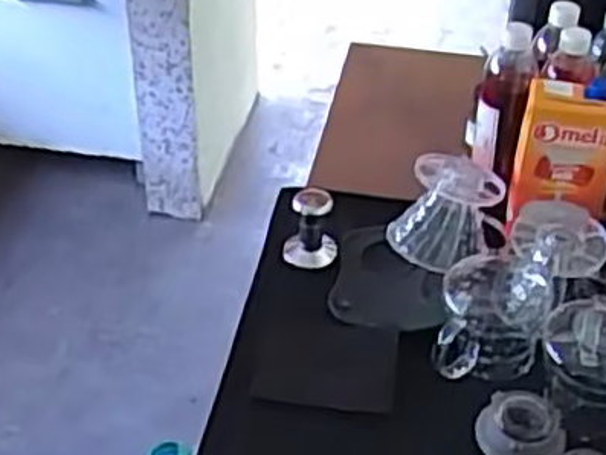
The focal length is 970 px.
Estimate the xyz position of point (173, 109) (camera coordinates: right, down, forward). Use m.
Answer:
(-0.305, -0.282, 2.325)

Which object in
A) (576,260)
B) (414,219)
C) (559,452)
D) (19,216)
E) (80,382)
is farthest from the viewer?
(19,216)

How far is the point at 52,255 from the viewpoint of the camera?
7.828 ft

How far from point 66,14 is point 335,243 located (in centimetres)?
147.1

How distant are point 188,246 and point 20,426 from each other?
64.2 centimetres

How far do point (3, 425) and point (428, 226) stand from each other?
4.102 feet

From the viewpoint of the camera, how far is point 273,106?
2896mm

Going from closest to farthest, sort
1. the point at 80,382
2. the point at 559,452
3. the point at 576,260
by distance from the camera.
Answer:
the point at 559,452 → the point at 576,260 → the point at 80,382

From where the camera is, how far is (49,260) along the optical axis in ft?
7.805

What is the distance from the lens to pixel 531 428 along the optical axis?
33.74 inches

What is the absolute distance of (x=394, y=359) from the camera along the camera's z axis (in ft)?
3.083

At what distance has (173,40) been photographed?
2204mm

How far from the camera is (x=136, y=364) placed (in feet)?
6.892

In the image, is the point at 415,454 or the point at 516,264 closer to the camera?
the point at 415,454

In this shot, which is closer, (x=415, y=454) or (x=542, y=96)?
(x=415, y=454)

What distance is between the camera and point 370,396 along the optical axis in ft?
2.989

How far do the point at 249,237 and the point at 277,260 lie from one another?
140.3 cm

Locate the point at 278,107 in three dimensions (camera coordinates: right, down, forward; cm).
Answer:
(-7.1, -35.8, 289.4)

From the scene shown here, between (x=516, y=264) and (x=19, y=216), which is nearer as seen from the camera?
(x=516, y=264)

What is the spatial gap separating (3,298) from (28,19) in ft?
2.201

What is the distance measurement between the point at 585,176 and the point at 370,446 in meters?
0.370

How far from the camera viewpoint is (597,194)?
1027 millimetres

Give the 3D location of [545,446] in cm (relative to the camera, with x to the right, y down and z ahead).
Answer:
(21.6, 19.5, 85.3)
